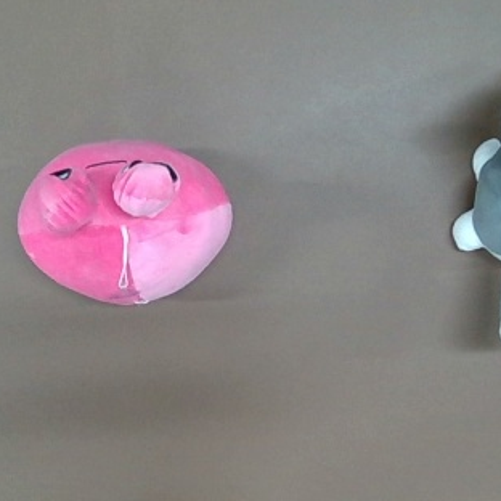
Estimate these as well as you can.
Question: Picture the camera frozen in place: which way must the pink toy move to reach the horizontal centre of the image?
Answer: right

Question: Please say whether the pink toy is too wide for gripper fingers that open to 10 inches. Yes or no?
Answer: No

